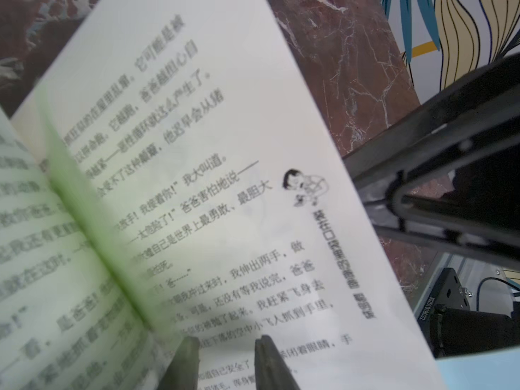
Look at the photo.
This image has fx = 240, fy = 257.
In image coordinates where y increases downward, which object has the bigger y value: the book at <152, 212> or the printed page at <185, 118>?
the book
The book at <152, 212> sits toward which compass direction, east or west, if this photo was taken with the camera level and looking north?
west
